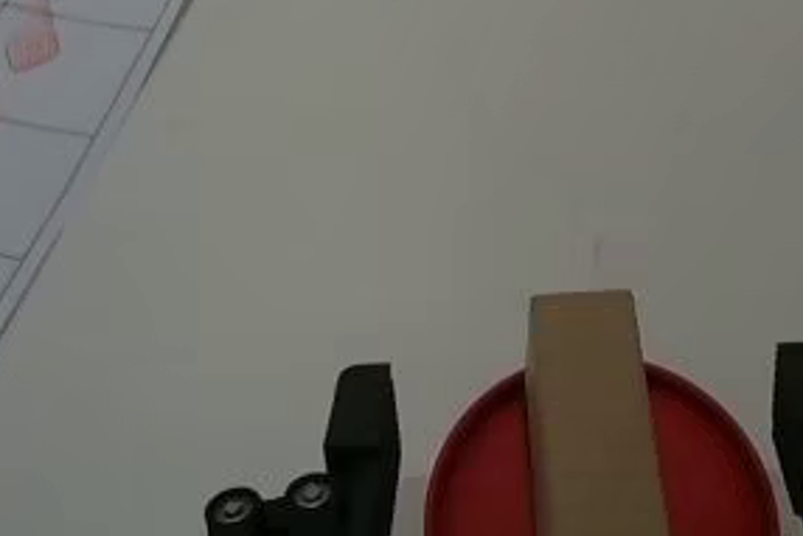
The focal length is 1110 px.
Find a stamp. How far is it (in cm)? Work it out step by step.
Pixel: (588, 456)
Opposite edges: (533, 459), (656, 447)
Size in pixels = √((656 − 533)² + (459 − 447)²) = 124 px
Real size ≈ 1.9 cm
Depth = focal length × real size / size in pixels = 1110 × 1.9 / 124 = 17.0 cm
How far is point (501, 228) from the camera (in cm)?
24.8
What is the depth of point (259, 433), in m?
0.22
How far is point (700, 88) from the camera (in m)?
0.28
